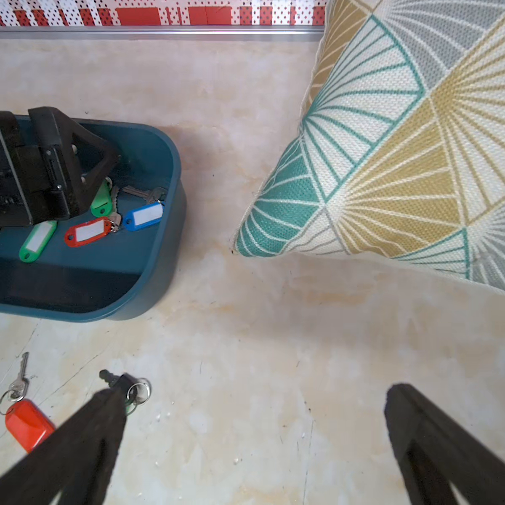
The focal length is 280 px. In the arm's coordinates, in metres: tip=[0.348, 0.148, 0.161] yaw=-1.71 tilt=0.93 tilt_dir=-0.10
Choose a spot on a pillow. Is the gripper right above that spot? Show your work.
Pillow: at (466, 160)
Spot straight below the gripper: (263, 404)
Error right in the image: about 0.113 m
Error up in the image: about 0.111 m
Image right, in the arm's axes = (cos(yaw), sin(yaw)) = (cos(-1.71), sin(-1.71)) = (-0.139, -0.990)
Image up, in the arm's axes = (-sin(yaw), cos(yaw)) = (0.990, -0.139)
Move = error right * image right + error up * image up = 0.113 * (-0.139, -0.990) + 0.111 * (0.990, -0.139) = (0.094, -0.127) m
Target = tip + move = (0.348, 0.148) + (0.094, -0.127) = (0.442, 0.021) m
Distance to move = sqrt(0.094^2 + (-0.127)^2) = 0.158 m
Lined up (within 0.02 m)? 0.158 >= 0.02, so no
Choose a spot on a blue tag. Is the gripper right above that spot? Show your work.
Blue tag: at (147, 214)
Spot straight below the gripper: (263, 404)
Error right in the image: about -0.119 m
Error up in the image: about 0.161 m
Image right, in the arm's axes = (cos(yaw), sin(yaw)) = (cos(-1.71), sin(-1.71)) = (-0.139, -0.990)
Image up, in the arm's axes = (-sin(yaw), cos(yaw)) = (0.990, -0.139)
Move = error right * image right + error up * image up = -0.119 * (-0.139, -0.990) + 0.161 * (0.990, -0.139) = (0.176, 0.095) m
Target = tip + move = (0.348, 0.148) + (0.176, 0.095) = (0.524, 0.243) m
Distance to move = sqrt(0.176^2 + 0.095^2) = 0.200 m
Lined up (within 0.02 m)? 0.200 >= 0.02, so no
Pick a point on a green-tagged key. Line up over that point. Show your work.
Green-tagged key: at (29, 249)
Spot straight below the gripper: (263, 404)
Error right in the image: about -0.234 m
Error up in the image: about 0.127 m
Image right, in the arm's axes = (cos(yaw), sin(yaw)) = (cos(-1.71), sin(-1.71)) = (-0.139, -0.990)
Image up, in the arm's axes = (-sin(yaw), cos(yaw)) = (0.990, -0.139)
Move = error right * image right + error up * image up = -0.234 * (-0.139, -0.990) + 0.127 * (0.990, -0.139) = (0.158, 0.214) m
Target = tip + move = (0.348, 0.148) + (0.158, 0.214) = (0.506, 0.362) m
Distance to move = sqrt(0.158^2 + 0.214^2) = 0.266 m
Lined up already (within 0.02 m)? 0.266 >= 0.02, so no
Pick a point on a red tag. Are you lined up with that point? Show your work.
Red tag: at (82, 234)
Spot straight below the gripper: (263, 404)
Error right in the image: about -0.181 m
Error up in the image: about 0.141 m
Image right, in the arm's axes = (cos(yaw), sin(yaw)) = (cos(-1.71), sin(-1.71)) = (-0.139, -0.990)
Image up, in the arm's axes = (-sin(yaw), cos(yaw)) = (0.990, -0.139)
Move = error right * image right + error up * image up = -0.181 * (-0.139, -0.990) + 0.141 * (0.990, -0.139) = (0.165, 0.160) m
Target = tip + move = (0.348, 0.148) + (0.165, 0.160) = (0.513, 0.308) m
Distance to move = sqrt(0.165^2 + 0.160^2) = 0.230 m
Lined up (within 0.02 m)? 0.230 >= 0.02, so no
